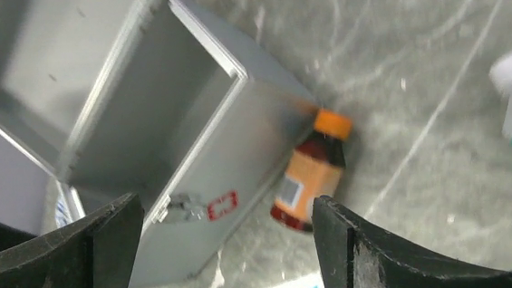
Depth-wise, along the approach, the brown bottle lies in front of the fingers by 9.0 cm.
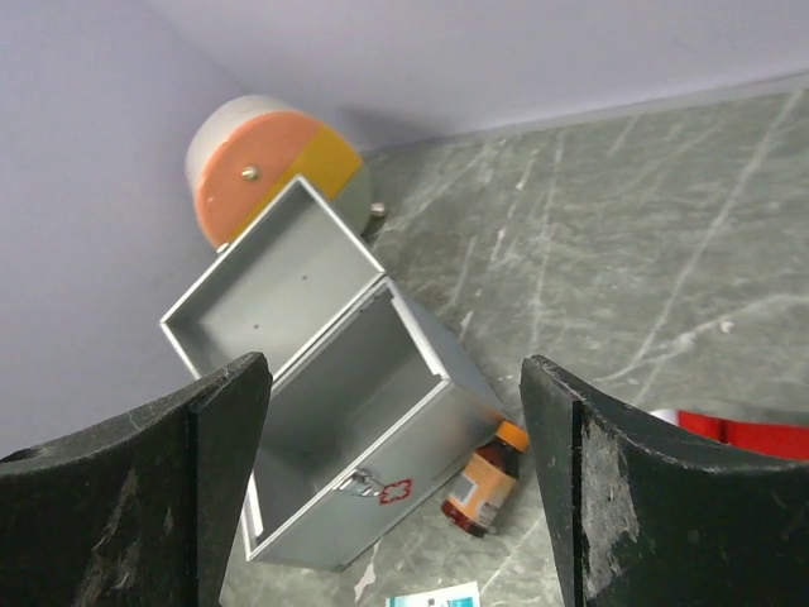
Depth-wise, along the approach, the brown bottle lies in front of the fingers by 7.0 cm.
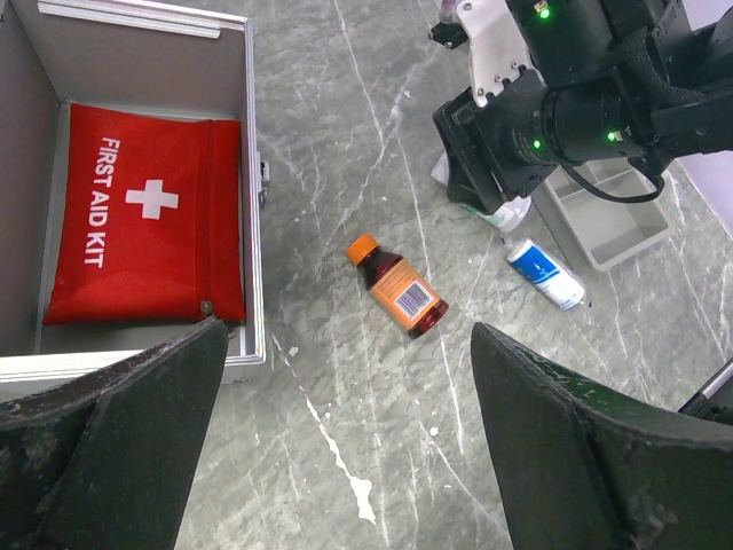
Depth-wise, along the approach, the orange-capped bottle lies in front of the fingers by 16.2 cm.
